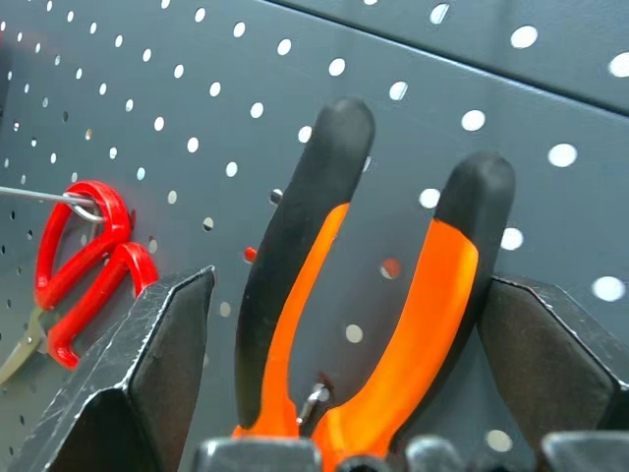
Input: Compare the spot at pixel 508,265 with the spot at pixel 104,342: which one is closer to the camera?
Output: spot at pixel 104,342
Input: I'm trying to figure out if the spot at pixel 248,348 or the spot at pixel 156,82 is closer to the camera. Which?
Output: spot at pixel 248,348
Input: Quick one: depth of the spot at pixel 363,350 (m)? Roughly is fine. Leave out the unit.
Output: 0.12
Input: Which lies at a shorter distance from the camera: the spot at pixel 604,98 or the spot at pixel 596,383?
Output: spot at pixel 596,383
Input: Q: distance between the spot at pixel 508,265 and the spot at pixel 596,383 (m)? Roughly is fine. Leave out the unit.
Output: 0.05
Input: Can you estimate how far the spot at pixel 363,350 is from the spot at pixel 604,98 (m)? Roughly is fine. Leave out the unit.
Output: 0.10
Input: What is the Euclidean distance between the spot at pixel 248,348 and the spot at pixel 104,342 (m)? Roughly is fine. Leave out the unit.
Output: 0.03
